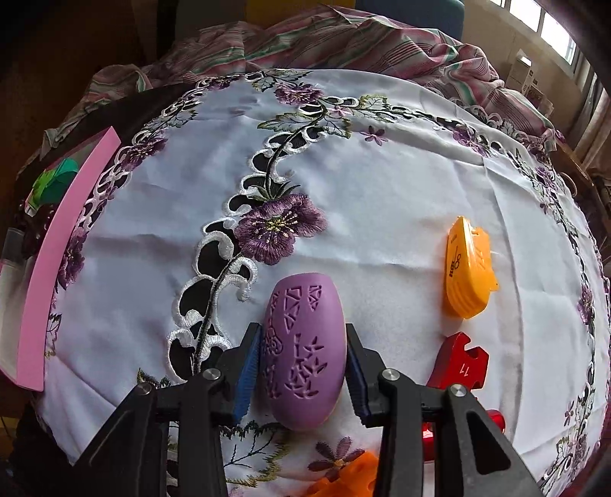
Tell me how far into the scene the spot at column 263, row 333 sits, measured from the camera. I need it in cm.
11 cm
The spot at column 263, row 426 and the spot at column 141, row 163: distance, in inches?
10 in
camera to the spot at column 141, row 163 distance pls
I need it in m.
0.18 m
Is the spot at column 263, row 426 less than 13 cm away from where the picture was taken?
Yes
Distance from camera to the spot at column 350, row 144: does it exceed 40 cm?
No
